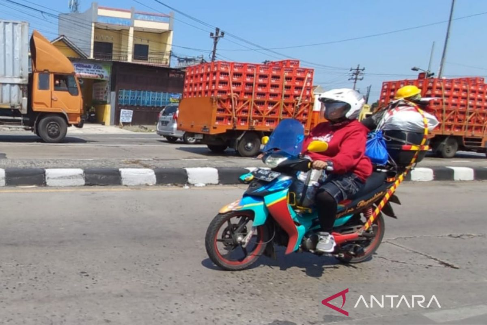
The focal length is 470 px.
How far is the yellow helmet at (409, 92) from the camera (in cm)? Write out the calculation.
Opposite edges: (395, 92), (421, 91)
True size ≈ 25.0 cm
Apparent size = sqrt((421 - 395)^2 + (92 - 91)^2) = 26 px
Depth = focal length * true size / apparent size = 470 * 25.0 / 26 = 451.9 cm
